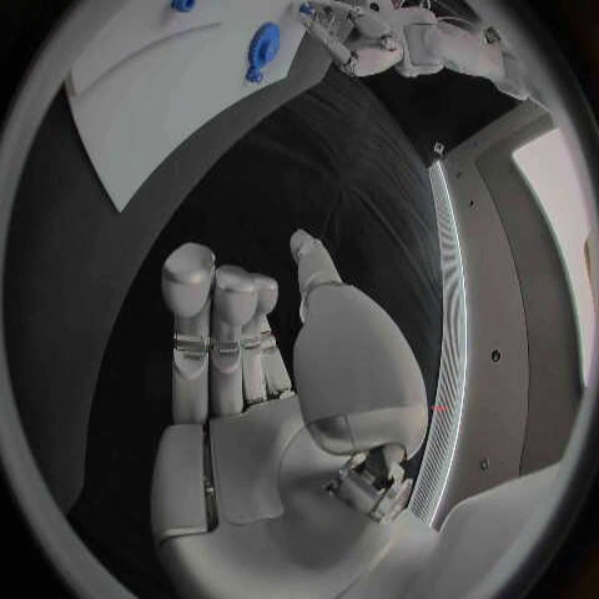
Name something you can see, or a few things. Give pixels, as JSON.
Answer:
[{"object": "board", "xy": [162, 112]}]

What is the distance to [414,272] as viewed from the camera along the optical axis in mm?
1138

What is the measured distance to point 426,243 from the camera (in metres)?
1.374

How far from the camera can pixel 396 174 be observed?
128.3 centimetres

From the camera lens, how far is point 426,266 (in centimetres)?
128.2

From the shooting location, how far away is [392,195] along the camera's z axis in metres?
1.149

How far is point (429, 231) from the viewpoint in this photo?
151.0cm

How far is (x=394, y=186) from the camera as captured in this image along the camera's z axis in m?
1.207
